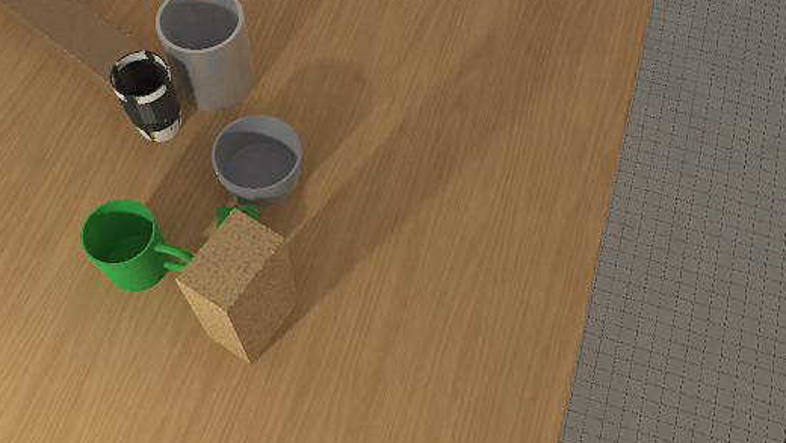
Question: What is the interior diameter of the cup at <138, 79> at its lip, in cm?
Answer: 5.9

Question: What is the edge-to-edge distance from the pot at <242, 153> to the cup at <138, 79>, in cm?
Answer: 6.3

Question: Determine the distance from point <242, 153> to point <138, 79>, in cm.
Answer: 14.6

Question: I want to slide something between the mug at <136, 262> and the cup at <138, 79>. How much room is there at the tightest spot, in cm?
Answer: 11.3

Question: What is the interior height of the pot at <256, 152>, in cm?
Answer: 4.3

